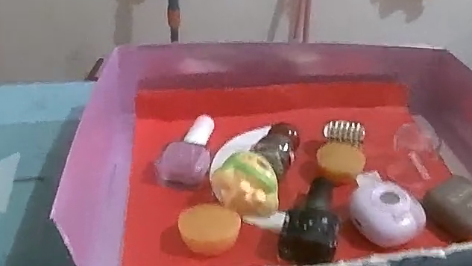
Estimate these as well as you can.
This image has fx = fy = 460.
If I flick the pink-walled box at pixel (96, 164) sideways toward whichever left-or-right border of the image is closest, does it go left or right?
(A) right
(B) left
(B) left
Because of the pink-walled box at pixel (96, 164), which side of the frame is the risky lane, right or left?
(A) left
(B) right
(A) left
Which image half, right or left, should the arm drop a lid in so it is on the other side from the dark bottle at pixel (310, 227)?
(A) left
(B) right
(A) left
Were the purple nail polish bottle at pixel (182, 160) and the dark bottle at pixel (310, 227) swapped, would the camera then see the purple nail polish bottle at pixel (182, 160) to the right or left of the dark bottle at pixel (310, 227)?
(A) right
(B) left
(A) right
A graduated filter darkens the photo progressively toward its top edge. Which of the dark bottle at pixel (310, 227) or the green-and-yellow toy gets darkened more?
(A) the green-and-yellow toy
(B) the dark bottle
(A) the green-and-yellow toy
